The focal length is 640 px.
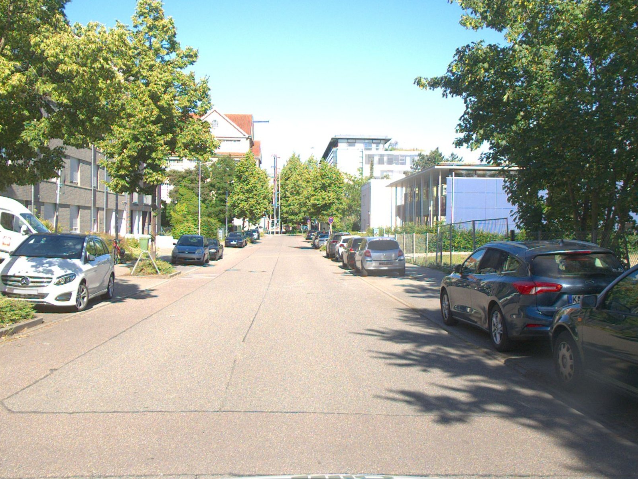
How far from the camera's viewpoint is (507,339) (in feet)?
29.0

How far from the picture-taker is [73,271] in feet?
42.9

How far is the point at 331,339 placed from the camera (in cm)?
988

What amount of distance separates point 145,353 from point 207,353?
823 mm

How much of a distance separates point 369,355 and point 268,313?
4.93 m

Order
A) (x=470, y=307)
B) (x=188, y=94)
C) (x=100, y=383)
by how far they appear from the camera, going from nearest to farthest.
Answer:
(x=100, y=383), (x=470, y=307), (x=188, y=94)

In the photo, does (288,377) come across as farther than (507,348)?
No

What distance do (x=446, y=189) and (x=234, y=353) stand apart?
4882 cm

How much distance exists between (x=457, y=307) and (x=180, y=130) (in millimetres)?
16776

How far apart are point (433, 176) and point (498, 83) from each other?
42.8 m

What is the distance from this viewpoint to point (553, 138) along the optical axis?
1688 centimetres

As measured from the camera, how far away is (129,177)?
23948 millimetres

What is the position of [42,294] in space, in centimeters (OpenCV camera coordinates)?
(-545, 103, 1260)

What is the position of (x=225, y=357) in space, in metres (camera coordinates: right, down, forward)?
(-1.21, 1.46, 8.33)

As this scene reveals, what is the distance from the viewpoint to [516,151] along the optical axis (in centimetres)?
1686

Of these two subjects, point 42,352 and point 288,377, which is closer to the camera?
point 288,377

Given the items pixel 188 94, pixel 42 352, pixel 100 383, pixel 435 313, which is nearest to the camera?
pixel 100 383

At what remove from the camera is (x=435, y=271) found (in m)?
27.3

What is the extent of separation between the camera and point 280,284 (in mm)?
20810

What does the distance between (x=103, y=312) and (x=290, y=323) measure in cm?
450

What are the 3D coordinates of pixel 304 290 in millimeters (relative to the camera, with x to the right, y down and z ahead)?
(-421, 1414, 18664)

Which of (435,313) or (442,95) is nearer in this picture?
(435,313)

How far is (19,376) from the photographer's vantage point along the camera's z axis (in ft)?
23.7
